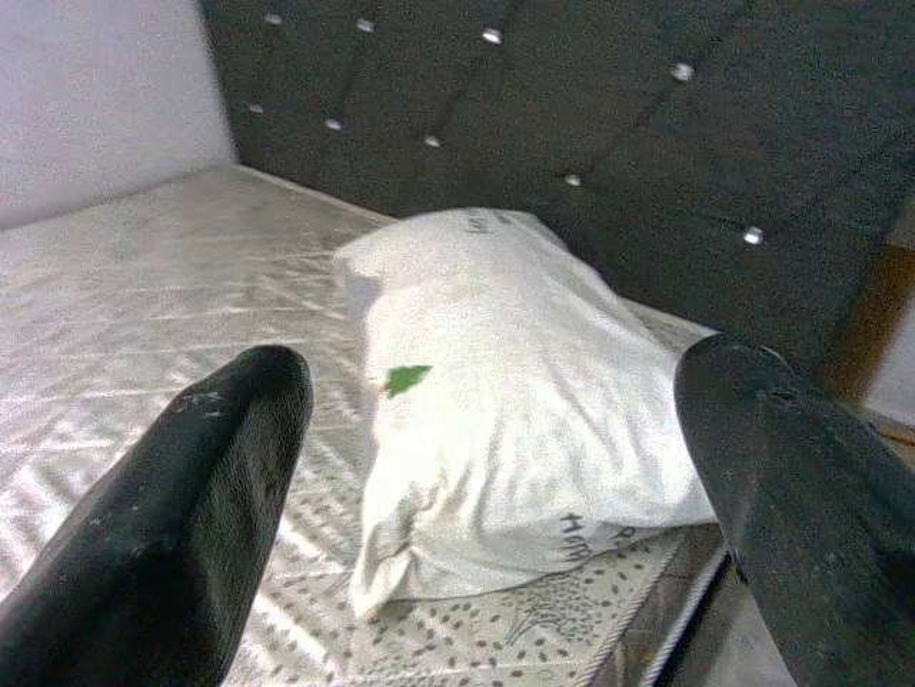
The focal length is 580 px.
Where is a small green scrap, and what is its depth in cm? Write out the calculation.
Pixel: (408, 378)
Edge pixels: (383, 387), (430, 366)
Span in the image = sqrt((430 - 383)^2 + (387 - 366)^2) = 51 px
Physical span ≈ 4.9 cm
Distance = focal length * physical span / span in the image = 580 * 4.9 / 51 = 55.7 cm
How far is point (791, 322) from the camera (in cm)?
76.9
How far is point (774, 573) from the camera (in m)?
0.08
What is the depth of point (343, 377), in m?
0.76
